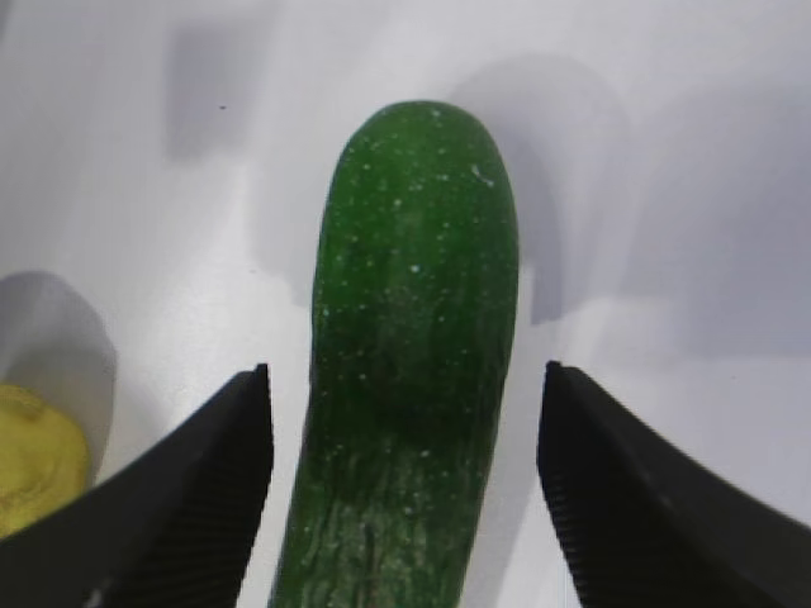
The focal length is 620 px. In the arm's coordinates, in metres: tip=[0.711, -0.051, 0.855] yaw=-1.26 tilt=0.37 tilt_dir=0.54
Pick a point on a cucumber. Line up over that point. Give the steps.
Cucumber: at (412, 367)
Where the gripper would land: (402, 411)
Offset right in the image ≈ 0.002 m
Offset up in the image ≈ 0.009 m
Image right, in the arm's axes = (cos(yaw), sin(yaw)) = (cos(-1.26), sin(-1.26)) = (0.306, -0.952)
Image up, in the arm's axes = (-sin(yaw), cos(yaw)) = (0.952, 0.306)
Move = offset right × image right + offset up × image up = 0.002 × (0.306, -0.952) + 0.009 × (0.952, 0.306) = (0.009, 0.001) m
Goal = tip + move = (0.711, -0.051) + (0.009, 0.001) = (0.720, -0.050) m
Distance to move = √(0.009² + 0.001²) = 0.009 m
Lined up already (within 0.02 m)? 0.009 < 0.02, so yes
